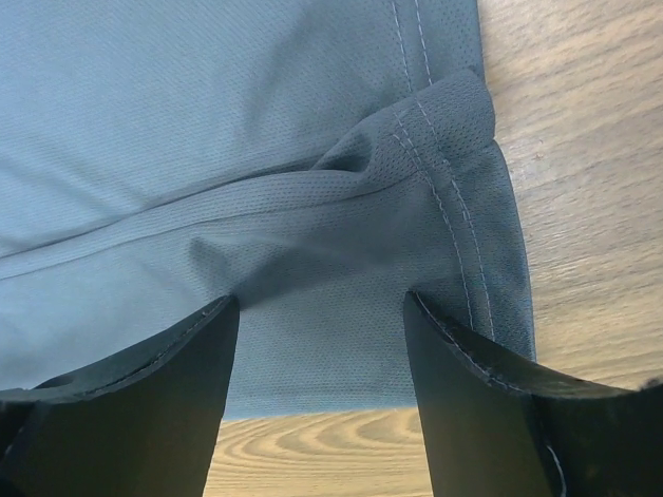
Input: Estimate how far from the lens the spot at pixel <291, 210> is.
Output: about 5 inches
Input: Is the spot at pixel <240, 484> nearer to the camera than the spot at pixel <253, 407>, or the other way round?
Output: the spot at pixel <253, 407>
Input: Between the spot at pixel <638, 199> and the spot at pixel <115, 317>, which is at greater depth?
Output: the spot at pixel <115, 317>
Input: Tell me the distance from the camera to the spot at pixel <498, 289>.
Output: about 5 inches
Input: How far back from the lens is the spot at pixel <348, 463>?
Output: about 8 inches
